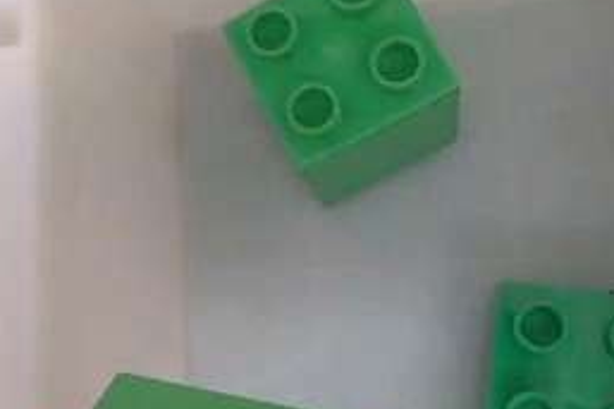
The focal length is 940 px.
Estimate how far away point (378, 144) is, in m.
0.172
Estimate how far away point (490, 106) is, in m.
0.194
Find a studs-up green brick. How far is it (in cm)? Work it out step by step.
Pixel: (347, 70)
Opposite edges: (271, 120), (429, 30)
Size in pixels = sqrt((429 - 271)^2 + (120 - 30)^2) = 182 px
Physical size ≈ 3.1 cm
Distance = focal length * physical size / size in pixels = 940 * 3.1 / 182 = 16.0 cm
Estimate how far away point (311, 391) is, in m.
0.197
